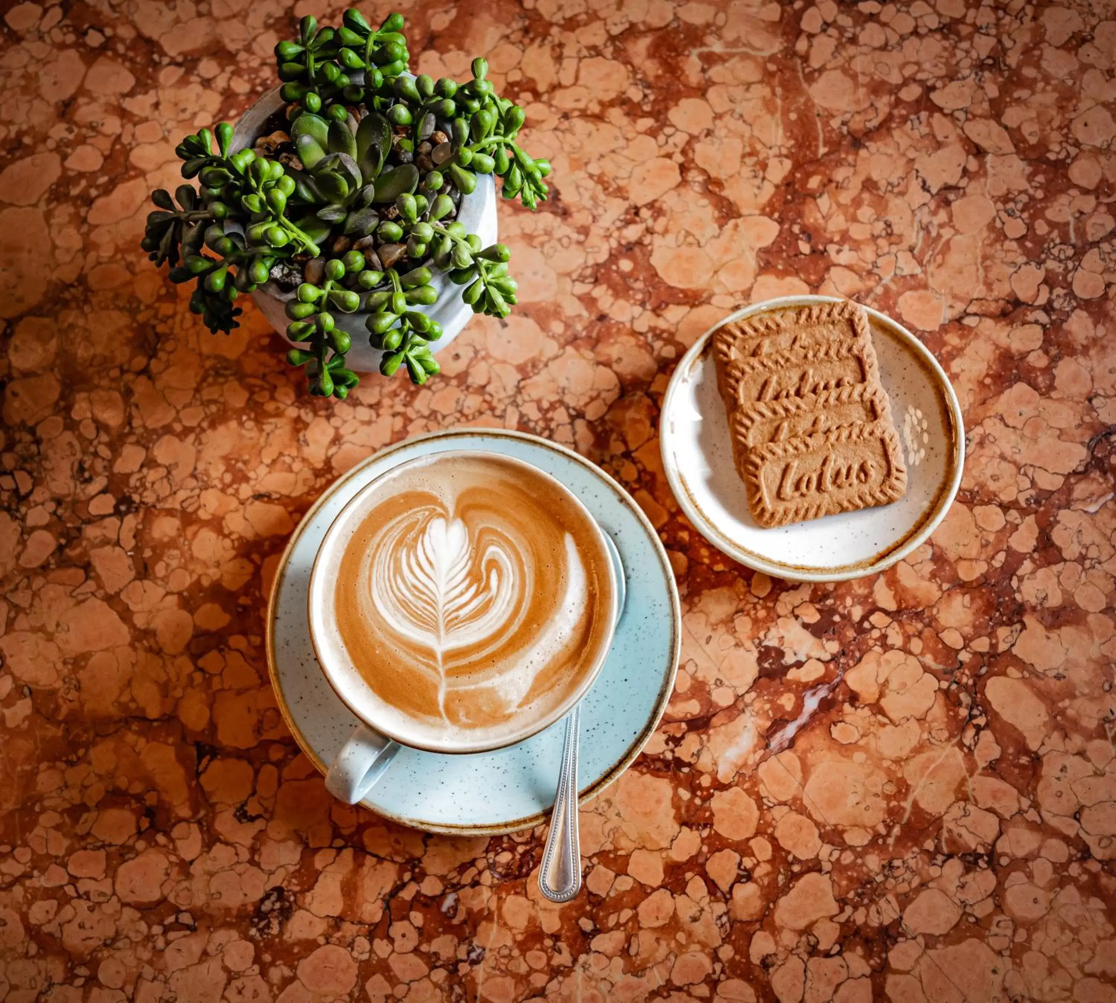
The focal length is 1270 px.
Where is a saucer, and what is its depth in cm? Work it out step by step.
Position in the image: (535, 756)
Endpoints: (280, 710), (679, 619)
Size in the image = √((679 − 280)² + (710 − 619)²) = 409 px
Actual size ≈ 15.7 cm
Distance = focal length × actual size ÷ size in the image = 1270 × 15.7 ÷ 409 = 48.8 cm
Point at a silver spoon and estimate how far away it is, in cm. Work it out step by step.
Position in the image: (566, 794)
Endpoints: (552, 898), (609, 537)
Size in the image = √((609 − 552)² + (898 − 537)²) = 365 px
Actual size ≈ 13.9 cm
Distance = focal length × actual size ÷ size in the image = 1270 × 13.9 ÷ 365 = 48.4 cm
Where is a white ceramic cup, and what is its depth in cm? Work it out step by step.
Position in the image: (354, 687)
Endpoints: (327, 788), (541, 473)
Size in the image = √((541 − 327)² + (788 − 473)²) = 381 px
Actual size ≈ 13.3 cm
Distance = focal length × actual size ÷ size in the image = 1270 × 13.3 ÷ 381 = 44.3 cm
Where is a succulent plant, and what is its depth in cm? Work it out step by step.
Position in the image: (349, 200)
Endpoints: (192, 297), (517, 106)
Size in the image = √((517 − 192)² + (297 − 106)²) = 377 px
Actual size ≈ 12.9 cm
Distance = focal length × actual size ÷ size in the image = 1270 × 12.9 ÷ 377 = 43.5 cm
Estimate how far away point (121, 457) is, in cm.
54.3
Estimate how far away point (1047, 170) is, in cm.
57.0
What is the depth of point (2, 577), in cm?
53.5
